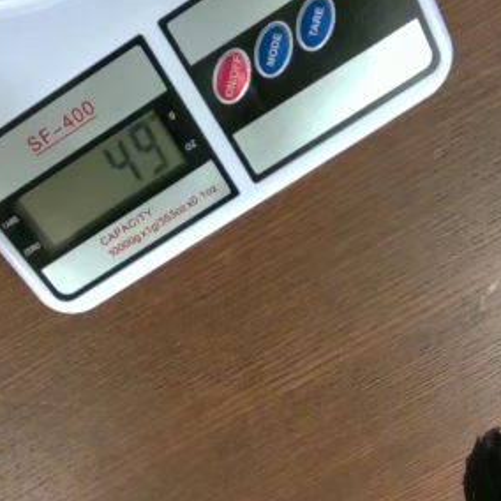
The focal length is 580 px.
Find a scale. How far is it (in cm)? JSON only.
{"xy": [120, 80], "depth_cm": 16.7}
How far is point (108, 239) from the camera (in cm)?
18.3
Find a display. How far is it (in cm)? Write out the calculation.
Position in the image: (127, 164)
Opposite edges: (32, 225), (170, 136)
Apparent size = sqrt((170 - 32)^2 + (225 - 136)^2) = 164 px
True size: about 5.1 cm
Distance = focal length * true size / apparent size = 580 * 5.1 / 164 = 18.0 cm
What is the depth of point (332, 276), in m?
0.207
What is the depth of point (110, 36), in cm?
16.2
